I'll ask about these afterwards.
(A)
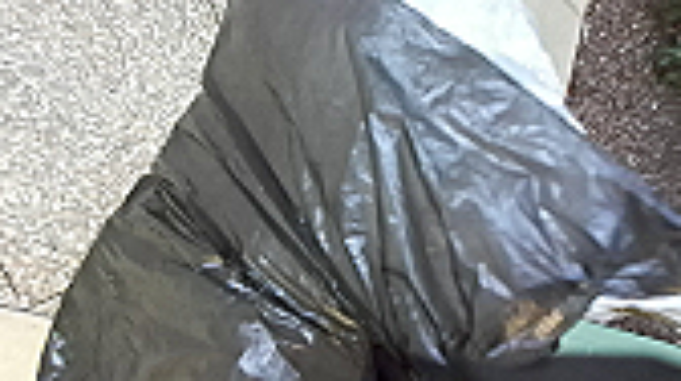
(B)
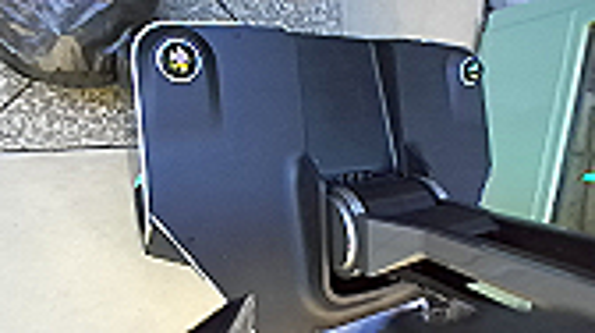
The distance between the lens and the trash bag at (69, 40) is 21 inches.
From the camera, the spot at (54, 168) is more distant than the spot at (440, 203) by 8 inches.
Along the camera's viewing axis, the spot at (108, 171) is 26 inches out.
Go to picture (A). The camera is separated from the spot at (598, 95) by 63 inches.
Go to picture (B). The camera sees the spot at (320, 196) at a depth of 17 inches.
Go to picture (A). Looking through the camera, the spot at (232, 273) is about 5 inches away.
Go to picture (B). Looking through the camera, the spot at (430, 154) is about 23 inches away.
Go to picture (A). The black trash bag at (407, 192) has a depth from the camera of 5 inches.
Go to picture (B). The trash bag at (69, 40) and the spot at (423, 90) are 24 inches apart.
